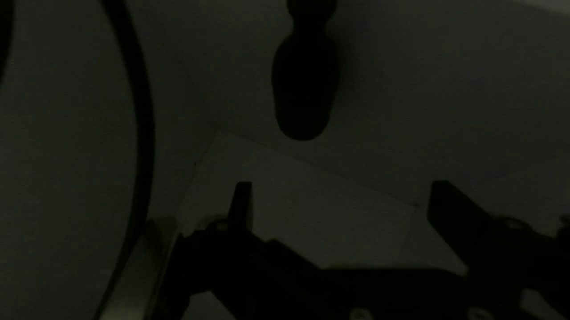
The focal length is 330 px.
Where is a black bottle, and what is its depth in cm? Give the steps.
Location: (305, 85)
Edge pixels: (271, 70), (339, 70)
Apparent size = 339 - 271 = 68 px
True size ≈ 3.4 cm
Depth = focal length * true size / apparent size = 330 * 3.4 / 68 = 16.5 cm
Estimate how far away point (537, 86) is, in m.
0.135
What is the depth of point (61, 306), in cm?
23.6
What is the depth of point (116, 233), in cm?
26.7
